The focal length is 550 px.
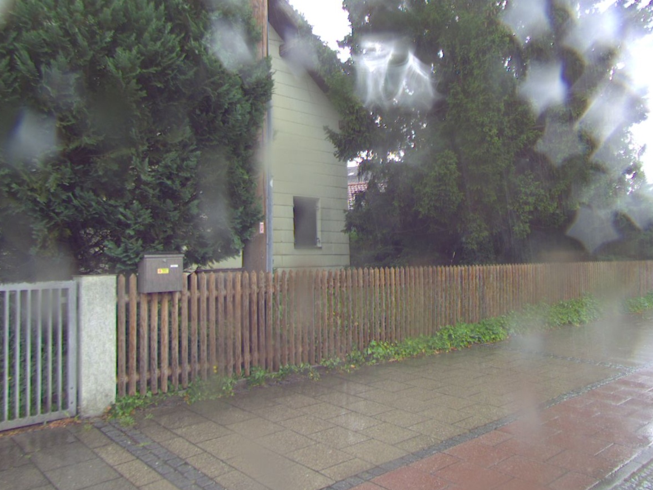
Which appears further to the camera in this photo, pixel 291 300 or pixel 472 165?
pixel 472 165

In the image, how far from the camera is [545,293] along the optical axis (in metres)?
9.71

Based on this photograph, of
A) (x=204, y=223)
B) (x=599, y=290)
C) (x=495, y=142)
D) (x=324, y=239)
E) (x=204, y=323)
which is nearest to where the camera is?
(x=204, y=223)

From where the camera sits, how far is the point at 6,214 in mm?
4365

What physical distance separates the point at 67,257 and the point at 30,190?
131 cm

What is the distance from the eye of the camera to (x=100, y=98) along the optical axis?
430cm

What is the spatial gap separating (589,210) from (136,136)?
34.5 feet

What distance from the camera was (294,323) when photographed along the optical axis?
264 inches

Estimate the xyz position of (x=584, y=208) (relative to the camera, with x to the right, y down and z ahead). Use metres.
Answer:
(5.70, -0.79, 12.63)

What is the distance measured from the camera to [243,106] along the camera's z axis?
517 centimetres

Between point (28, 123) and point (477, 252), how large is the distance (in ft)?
29.9

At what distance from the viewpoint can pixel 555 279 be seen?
32.7ft

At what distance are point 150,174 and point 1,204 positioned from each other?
3.76 feet

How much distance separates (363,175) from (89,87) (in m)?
8.85

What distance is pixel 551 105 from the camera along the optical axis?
32.7ft

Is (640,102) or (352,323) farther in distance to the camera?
(640,102)

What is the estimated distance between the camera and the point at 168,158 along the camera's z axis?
4647 millimetres

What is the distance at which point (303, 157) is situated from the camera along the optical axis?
12.8m

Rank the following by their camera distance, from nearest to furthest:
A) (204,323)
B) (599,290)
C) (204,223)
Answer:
(204,223)
(204,323)
(599,290)

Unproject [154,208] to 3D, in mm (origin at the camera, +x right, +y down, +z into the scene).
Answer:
(-1567, -324, 4960)

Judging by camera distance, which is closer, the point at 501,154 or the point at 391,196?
the point at 501,154

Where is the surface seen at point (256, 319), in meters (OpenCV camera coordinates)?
(-0.74, 0.75, 5.76)

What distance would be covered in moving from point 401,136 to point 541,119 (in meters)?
2.91
